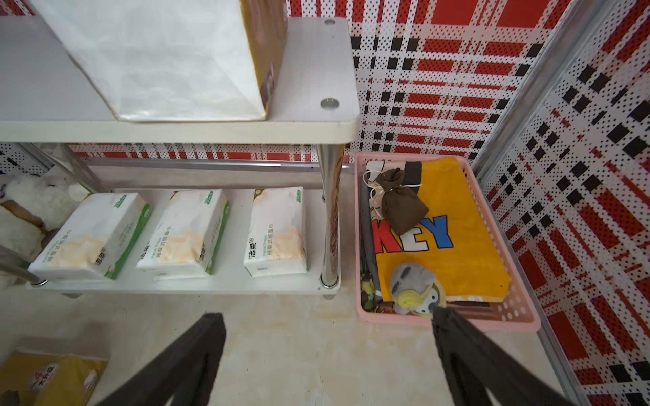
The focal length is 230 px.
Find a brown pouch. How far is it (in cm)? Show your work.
Pixel: (405, 209)
Edges: (381, 210), (412, 190)
Size in the image = √((412 - 381)² + (210 - 190)²) = 37 px
True size ≈ 6.6 cm
Depth = focal length × true size / size in the image = 230 × 6.6 / 37 = 41.0 cm
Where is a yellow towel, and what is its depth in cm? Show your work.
Pixel: (450, 244)
Edges: (375, 244), (486, 227)
Size in the image = √((486 - 375)² + (244 - 227)²) = 112 px
True size ≈ 21.0 cm
Depth = focal length × true size / size in the image = 230 × 21.0 / 112 = 43.1 cm
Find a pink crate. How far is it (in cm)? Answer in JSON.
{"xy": [513, 315], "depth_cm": 35.8}
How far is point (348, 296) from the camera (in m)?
0.418
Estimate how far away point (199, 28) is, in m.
0.102
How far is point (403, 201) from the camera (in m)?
0.412
